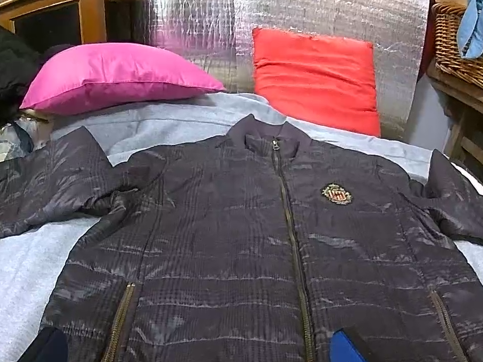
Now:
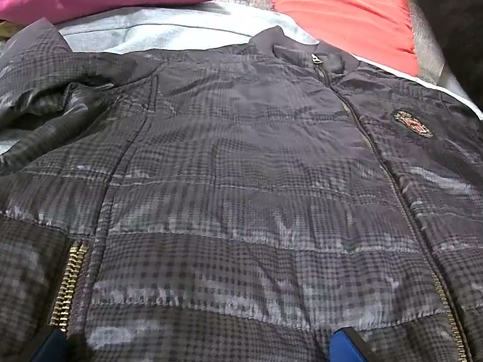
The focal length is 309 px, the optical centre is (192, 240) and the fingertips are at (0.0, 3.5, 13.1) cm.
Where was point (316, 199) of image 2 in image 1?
[240, 259]
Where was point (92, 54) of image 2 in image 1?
[124, 169]
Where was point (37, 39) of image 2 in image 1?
[86, 152]
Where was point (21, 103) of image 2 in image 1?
[87, 204]
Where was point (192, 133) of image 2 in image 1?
[183, 225]
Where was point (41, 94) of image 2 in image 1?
[98, 198]
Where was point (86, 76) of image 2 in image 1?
[122, 186]
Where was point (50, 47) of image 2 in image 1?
[95, 161]
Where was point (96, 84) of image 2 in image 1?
[128, 189]
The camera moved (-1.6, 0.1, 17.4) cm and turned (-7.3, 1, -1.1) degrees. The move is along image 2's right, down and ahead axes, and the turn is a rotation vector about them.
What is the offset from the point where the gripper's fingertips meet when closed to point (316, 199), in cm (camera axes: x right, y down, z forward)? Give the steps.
Same point in image 1: (240, 259)
Lens distortion: too large to triangulate
Estimated depth ~ 14.6 cm
Right of the camera ~ 6.2 cm
Down from the camera ~ -2.1 cm
From the fingertips = (right, down, depth) - fingertips = (6.2, -2.1, 14.6) - (0.0, 3.5, 13.1) = (6.2, -5.6, 1.5) cm
Between the fingers? no
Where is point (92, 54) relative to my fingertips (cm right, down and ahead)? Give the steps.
Same point in image 1: (124, 169)
Lens distortion: too large to triangulate
Estimated depth ~ 20.2 cm
Right of the camera ~ -7.9 cm
Down from the camera ~ -14.6 cm
From the fingertips = (right, down, depth) - fingertips = (-7.9, -14.6, 20.2) - (0.0, 3.5, 13.1) = (-7.9, -18.1, 7.1) cm
Between the fingers? no
